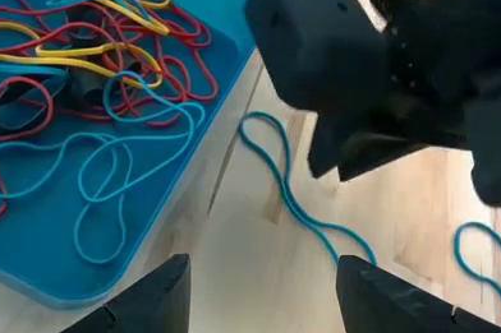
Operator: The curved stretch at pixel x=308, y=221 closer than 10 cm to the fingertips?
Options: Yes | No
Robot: No
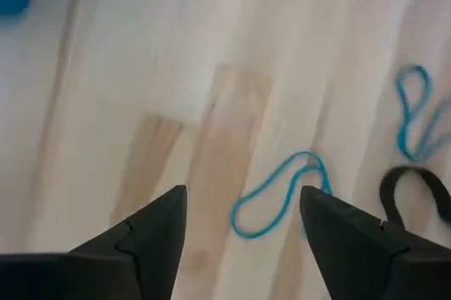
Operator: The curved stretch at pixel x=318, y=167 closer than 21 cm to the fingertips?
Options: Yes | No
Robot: Yes
